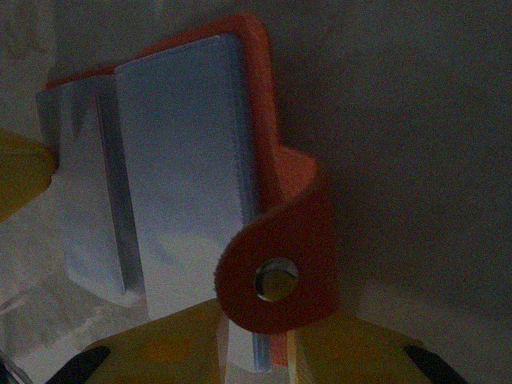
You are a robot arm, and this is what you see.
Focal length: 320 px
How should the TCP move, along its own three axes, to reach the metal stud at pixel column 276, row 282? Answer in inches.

0.1 inches to the right, 1.2 inches up and 0.8 inches back to get there.

